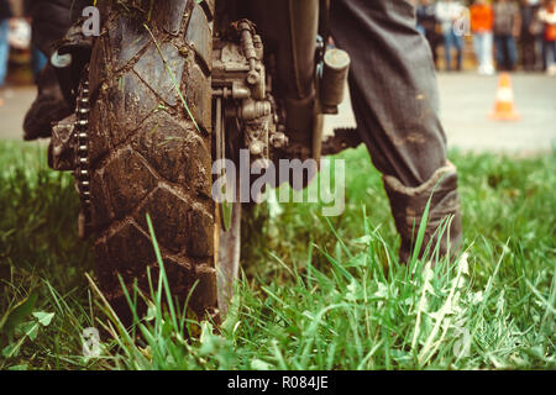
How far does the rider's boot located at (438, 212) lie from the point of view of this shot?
2.09 m
